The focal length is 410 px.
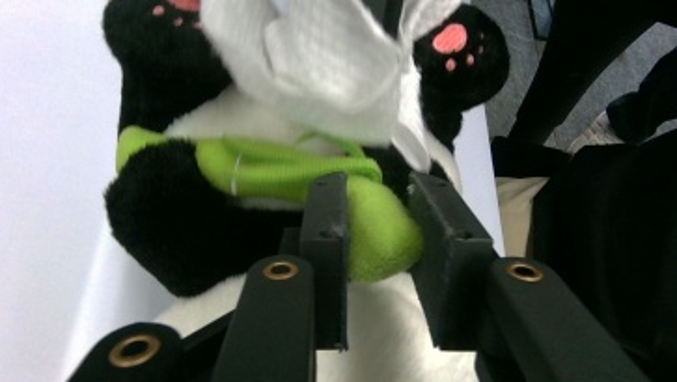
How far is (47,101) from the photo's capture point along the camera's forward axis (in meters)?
0.251

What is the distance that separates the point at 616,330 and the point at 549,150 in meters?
0.258

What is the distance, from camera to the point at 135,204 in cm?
12.0

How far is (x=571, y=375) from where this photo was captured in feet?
0.163

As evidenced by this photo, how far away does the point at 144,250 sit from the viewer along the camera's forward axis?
125 millimetres

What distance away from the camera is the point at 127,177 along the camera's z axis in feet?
0.399

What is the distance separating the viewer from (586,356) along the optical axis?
0.052 meters

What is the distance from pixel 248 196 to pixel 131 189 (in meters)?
0.034

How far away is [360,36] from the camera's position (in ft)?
0.340

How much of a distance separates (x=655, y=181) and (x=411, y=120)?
28.9cm

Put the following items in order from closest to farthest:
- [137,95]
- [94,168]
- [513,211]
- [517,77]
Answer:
1. [137,95]
2. [94,168]
3. [513,211]
4. [517,77]

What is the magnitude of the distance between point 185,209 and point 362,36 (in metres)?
0.074

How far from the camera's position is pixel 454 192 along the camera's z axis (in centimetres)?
9.1

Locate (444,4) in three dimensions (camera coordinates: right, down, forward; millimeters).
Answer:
(37, -66, 140)

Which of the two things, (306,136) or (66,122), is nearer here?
(306,136)

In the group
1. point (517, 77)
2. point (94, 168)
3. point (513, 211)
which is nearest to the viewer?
point (94, 168)

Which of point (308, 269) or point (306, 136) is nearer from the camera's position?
point (308, 269)

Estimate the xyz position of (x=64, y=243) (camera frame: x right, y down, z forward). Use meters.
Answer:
(-0.150, 0.028, 0.222)

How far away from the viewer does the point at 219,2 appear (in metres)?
0.107

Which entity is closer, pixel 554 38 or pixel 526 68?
pixel 554 38

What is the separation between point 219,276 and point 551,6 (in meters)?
1.468

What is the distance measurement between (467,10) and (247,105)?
8.8 cm

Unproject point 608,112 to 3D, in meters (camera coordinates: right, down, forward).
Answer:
(0.727, -0.211, 1.070)
